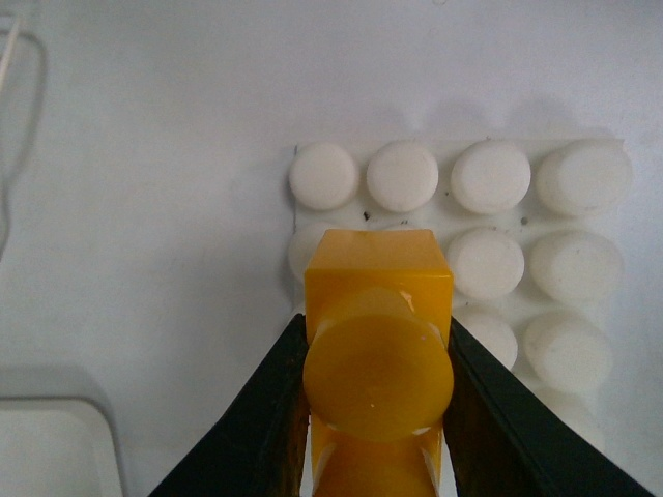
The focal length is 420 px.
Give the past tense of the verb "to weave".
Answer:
Wove
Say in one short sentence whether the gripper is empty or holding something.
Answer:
The gripper is holding something.
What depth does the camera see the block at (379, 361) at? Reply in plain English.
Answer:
Somewhere near 7.2 centimeters.
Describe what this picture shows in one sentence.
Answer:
Two dark gripper fingers hold an orange piece above a white studded base that looks like a toy building brick, on a pale surface.
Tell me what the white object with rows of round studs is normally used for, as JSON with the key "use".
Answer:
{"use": "connecting with other toy building bricks"}
